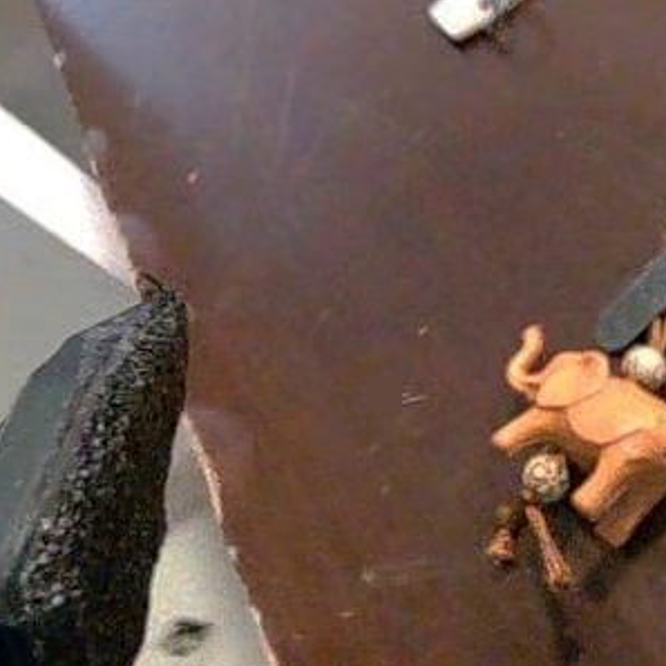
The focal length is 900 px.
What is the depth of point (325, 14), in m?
0.259
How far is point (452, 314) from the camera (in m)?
0.173
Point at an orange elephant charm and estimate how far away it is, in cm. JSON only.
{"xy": [613, 427], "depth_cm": 13.6}
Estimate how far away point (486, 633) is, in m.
0.135
